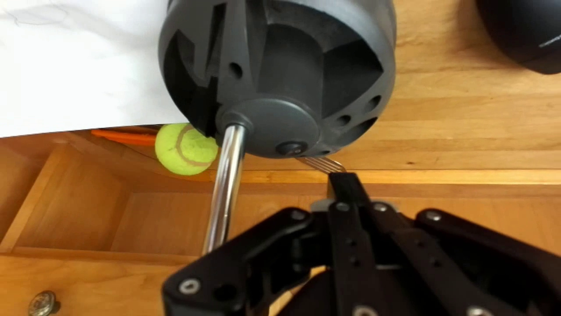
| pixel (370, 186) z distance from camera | 16.0 inches |
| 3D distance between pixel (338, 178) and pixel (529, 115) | 9.8 inches |
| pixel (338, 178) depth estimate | 6.2 inches |
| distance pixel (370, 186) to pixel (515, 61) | 8.4 inches |
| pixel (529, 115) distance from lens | 11.7 inches |
